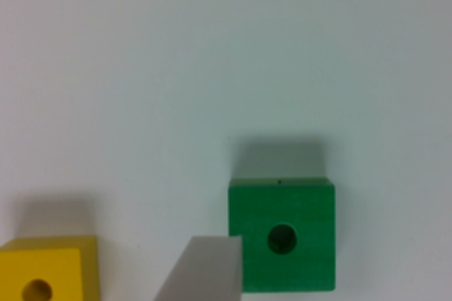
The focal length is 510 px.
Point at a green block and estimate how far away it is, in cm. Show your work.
Pixel: (283, 236)
Endpoints: (282, 180), (282, 291)
Span in the image = 291 - 180 = 111 px
True span: about 5.8 cm
Depth = focal length * true span / span in the image = 510 * 5.8 / 111 = 26.6 cm
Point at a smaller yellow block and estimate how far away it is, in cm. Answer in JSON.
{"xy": [47, 280], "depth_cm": 27.2}
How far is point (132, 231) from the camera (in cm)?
29.5
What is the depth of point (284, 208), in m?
0.27
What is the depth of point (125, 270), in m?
0.30
